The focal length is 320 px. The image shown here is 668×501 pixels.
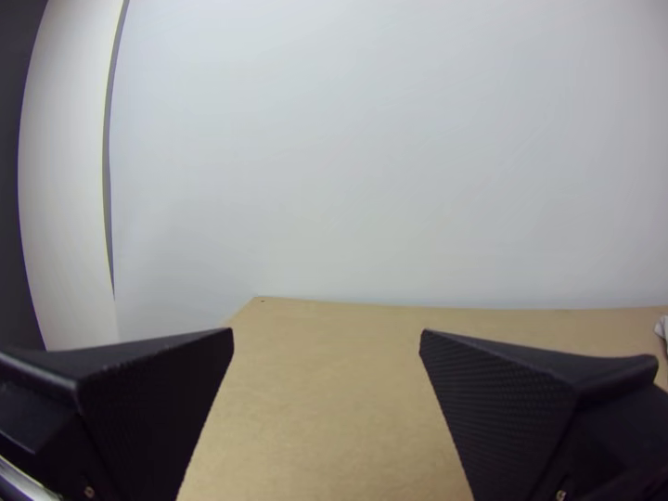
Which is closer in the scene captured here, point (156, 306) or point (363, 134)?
point (363, 134)

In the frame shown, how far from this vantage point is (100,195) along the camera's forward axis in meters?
0.603

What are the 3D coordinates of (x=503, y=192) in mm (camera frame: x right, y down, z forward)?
(305, -105, 516)

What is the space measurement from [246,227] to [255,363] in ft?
0.946

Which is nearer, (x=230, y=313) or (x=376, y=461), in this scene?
(x=376, y=461)

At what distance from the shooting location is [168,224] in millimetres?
595

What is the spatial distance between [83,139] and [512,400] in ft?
2.961

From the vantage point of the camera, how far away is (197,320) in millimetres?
627

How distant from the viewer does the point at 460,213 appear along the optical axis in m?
0.532

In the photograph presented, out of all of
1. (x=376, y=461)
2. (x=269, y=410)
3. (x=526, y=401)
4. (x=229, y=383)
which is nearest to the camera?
(x=526, y=401)

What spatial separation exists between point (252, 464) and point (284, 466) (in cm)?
2.5

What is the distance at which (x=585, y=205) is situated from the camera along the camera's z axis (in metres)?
0.494

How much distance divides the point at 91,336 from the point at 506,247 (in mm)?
1053

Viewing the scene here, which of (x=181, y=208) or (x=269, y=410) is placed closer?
(x=269, y=410)

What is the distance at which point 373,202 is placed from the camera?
1.790 ft

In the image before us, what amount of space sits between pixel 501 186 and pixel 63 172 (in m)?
1.031

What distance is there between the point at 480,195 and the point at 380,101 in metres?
0.239

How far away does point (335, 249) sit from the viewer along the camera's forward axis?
0.567 metres

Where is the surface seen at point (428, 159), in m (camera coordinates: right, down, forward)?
(0.162, -0.157, 0.521)

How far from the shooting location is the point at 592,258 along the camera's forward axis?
0.510 meters

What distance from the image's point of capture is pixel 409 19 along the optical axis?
1.553 feet

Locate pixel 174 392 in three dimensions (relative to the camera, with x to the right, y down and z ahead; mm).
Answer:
(-38, 35, 65)

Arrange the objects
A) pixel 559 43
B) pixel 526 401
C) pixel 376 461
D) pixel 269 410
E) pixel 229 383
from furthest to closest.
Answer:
pixel 559 43, pixel 229 383, pixel 269 410, pixel 376 461, pixel 526 401
